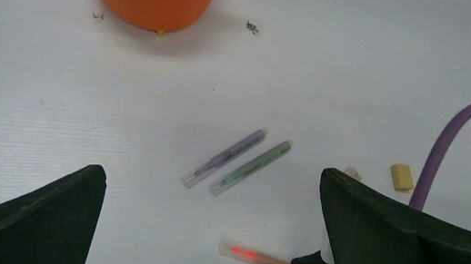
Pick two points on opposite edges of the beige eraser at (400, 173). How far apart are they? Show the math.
Actual size ≈ 3.4 cm
Endpoints: (399, 164), (404, 190)
Size in the image = √((404 - 399)² + (190 - 164)²) = 26 px
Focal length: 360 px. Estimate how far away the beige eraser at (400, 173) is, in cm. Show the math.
Distance from the camera = focal length × actual size / size in the image = 360 × 3.4 / 26 = 47.1 cm
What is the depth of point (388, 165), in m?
0.471
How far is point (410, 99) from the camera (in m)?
0.532
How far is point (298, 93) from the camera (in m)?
0.469
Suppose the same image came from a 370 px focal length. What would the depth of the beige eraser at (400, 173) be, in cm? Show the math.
Distance from the camera = focal length × actual size / size in the image = 370 × 3.4 / 26 = 48.4 cm
